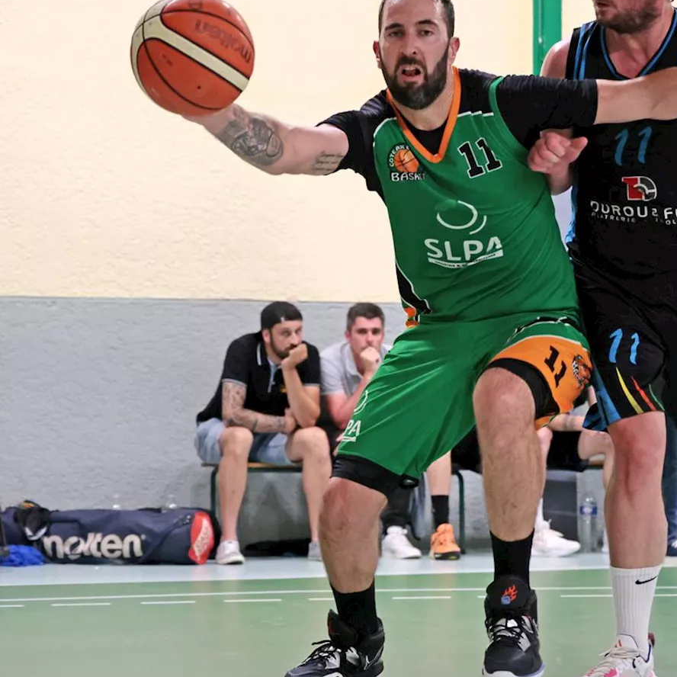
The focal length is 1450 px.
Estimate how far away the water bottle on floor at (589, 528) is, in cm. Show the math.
Edges: (588, 496), (588, 552)
Physical size ≈ 36.1 cm
Apparent size = 552 − 496 = 56 px
Depth = focal length × physical size / apparent size = 1450 × 36.1 / 56 = 934.7 cm
